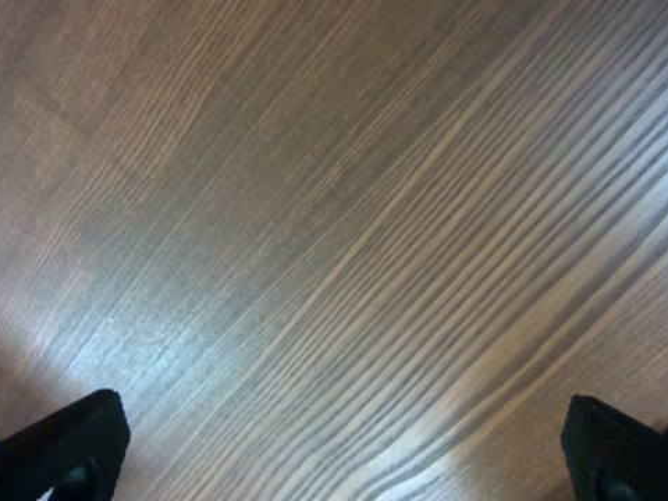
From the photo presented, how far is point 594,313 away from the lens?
0.877 feet

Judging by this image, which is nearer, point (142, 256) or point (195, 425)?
point (142, 256)

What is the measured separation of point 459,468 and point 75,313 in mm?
280

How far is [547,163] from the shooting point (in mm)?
251

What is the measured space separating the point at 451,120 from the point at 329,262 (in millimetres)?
109

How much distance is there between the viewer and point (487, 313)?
275 millimetres

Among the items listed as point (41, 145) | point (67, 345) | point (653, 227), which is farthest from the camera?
point (67, 345)

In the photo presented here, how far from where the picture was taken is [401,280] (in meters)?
0.276

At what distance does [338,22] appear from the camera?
247 millimetres

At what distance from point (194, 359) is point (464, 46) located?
255 millimetres

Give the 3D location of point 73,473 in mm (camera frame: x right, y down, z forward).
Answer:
(-45, 39, 79)

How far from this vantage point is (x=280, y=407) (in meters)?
0.307

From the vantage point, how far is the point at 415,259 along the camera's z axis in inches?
10.72

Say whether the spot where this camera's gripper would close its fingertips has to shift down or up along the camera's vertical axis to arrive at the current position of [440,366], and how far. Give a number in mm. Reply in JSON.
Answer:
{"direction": "down", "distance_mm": 40}

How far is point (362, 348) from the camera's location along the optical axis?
290 millimetres

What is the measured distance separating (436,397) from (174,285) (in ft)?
0.605

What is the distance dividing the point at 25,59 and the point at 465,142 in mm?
266

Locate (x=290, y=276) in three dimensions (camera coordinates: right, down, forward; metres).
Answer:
(-0.027, 0.016, 0.284)

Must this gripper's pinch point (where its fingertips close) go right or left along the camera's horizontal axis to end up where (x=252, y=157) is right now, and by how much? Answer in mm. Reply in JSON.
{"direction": "left", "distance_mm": 50}

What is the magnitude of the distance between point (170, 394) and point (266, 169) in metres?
0.171

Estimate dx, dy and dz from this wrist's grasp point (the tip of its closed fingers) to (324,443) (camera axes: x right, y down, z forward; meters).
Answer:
(-0.008, 0.098, 0.214)

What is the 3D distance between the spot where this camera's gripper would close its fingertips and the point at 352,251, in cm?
18.4

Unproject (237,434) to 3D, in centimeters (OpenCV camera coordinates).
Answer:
(-6.7, 12.9, 31.6)

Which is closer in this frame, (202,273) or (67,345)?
(202,273)

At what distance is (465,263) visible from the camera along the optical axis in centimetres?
27.0

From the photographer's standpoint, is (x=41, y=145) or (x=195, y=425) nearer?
(x=41, y=145)

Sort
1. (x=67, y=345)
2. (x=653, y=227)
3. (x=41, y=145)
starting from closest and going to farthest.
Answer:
1. (x=653, y=227)
2. (x=41, y=145)
3. (x=67, y=345)
